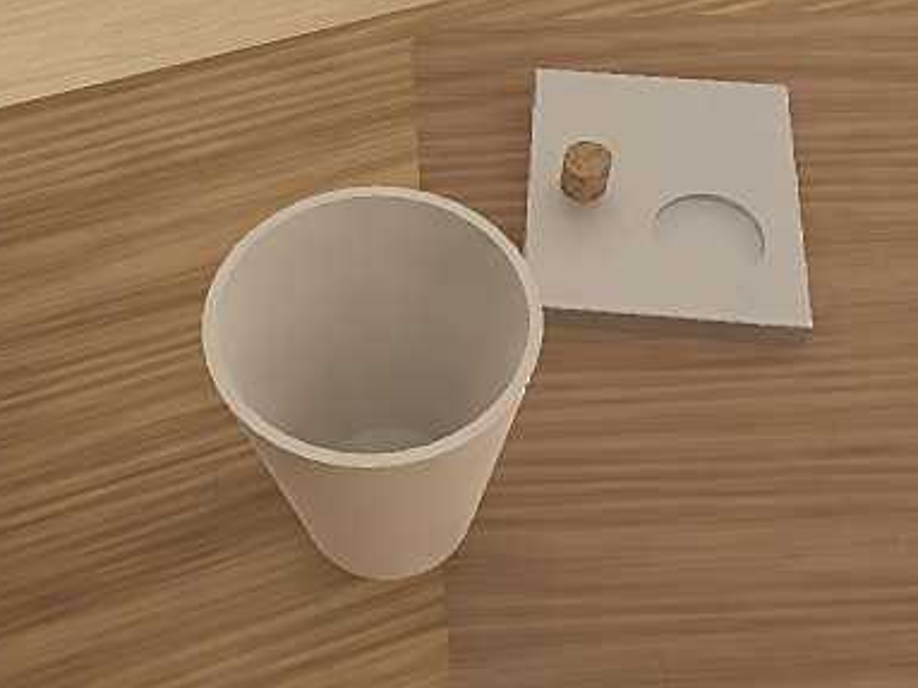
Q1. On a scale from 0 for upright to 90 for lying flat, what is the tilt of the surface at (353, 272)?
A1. about 7°

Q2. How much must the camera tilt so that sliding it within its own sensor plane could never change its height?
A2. about 34°

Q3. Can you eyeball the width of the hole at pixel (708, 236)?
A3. about 1.6in

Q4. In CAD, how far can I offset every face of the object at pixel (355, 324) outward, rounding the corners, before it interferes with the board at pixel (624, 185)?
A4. about 2.0in

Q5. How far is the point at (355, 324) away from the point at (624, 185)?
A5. about 5.4in

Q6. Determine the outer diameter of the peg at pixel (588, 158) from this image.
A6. about 0.7in

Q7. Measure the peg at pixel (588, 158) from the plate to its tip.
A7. about 0.5in

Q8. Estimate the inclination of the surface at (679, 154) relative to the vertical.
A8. about 90°

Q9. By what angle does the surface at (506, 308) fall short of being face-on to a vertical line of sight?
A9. about 83°

